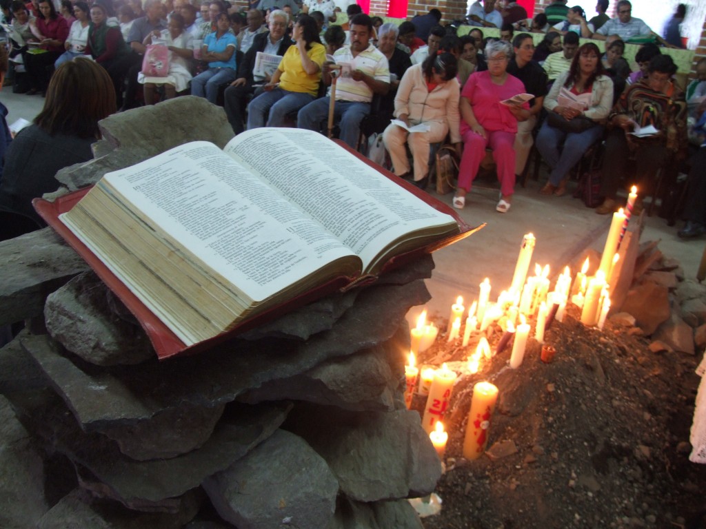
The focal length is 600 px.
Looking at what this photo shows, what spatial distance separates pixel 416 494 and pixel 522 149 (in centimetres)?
491

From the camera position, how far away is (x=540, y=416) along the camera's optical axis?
87.4 inches

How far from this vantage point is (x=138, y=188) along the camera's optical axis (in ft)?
3.60

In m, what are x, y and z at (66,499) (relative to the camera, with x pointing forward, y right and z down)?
(1.16, -0.56, 0.46)

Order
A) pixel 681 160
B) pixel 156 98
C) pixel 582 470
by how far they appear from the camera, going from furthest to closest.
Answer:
1. pixel 156 98
2. pixel 681 160
3. pixel 582 470

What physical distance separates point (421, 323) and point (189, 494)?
5.01ft

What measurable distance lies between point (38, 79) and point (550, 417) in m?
9.32

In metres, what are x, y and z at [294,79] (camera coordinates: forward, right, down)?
(6.14, -0.61, -1.91)

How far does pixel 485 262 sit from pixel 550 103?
248cm

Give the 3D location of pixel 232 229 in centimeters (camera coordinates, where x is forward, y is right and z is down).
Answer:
(101, -21, -6)

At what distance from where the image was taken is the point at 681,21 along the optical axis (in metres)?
8.41

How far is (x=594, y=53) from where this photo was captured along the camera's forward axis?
537 centimetres

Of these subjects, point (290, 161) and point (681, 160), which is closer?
point (290, 161)

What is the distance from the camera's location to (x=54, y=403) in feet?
3.92

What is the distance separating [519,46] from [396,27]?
123 centimetres

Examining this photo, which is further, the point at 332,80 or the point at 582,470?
the point at 332,80

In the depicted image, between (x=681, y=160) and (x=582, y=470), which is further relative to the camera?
(x=681, y=160)

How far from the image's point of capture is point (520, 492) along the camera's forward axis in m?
1.99

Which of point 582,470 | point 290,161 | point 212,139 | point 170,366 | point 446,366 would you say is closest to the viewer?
point 170,366

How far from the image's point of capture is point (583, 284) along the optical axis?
3010 mm

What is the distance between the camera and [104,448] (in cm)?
110

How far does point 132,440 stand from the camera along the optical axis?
1.03 meters

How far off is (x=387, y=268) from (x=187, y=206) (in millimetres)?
427
